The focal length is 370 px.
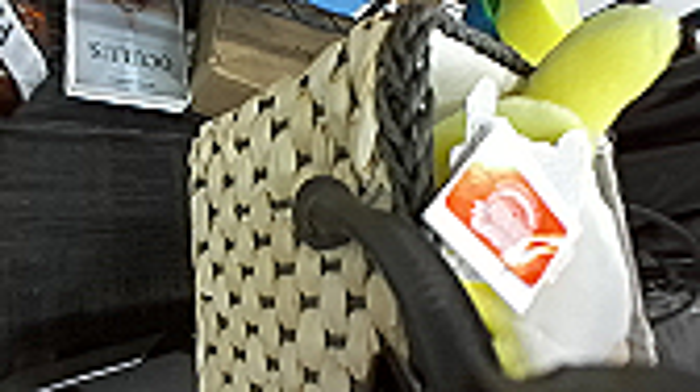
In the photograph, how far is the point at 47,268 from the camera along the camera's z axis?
0.686 metres

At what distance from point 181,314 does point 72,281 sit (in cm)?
21.1

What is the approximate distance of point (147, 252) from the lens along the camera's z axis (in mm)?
798

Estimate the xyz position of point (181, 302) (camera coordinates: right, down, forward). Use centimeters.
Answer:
(-35.8, 21.0, 81.5)

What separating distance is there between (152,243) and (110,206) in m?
0.112

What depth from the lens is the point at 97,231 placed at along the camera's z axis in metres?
0.750

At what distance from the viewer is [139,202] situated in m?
0.810

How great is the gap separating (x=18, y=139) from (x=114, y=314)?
0.380 m

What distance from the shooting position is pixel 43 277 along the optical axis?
2.230ft

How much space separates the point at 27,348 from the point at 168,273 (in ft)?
0.849

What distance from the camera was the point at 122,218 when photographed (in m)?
0.783

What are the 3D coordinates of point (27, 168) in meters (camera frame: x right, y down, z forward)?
(-0.602, -0.071, 0.701)

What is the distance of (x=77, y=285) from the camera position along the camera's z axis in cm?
70.7

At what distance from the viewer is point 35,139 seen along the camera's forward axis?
0.720m

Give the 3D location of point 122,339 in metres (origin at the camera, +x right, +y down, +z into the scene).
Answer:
(-0.436, 0.262, 0.728)

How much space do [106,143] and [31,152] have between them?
128 millimetres

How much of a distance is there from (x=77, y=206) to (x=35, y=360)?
284 mm

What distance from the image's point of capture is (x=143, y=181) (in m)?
0.826
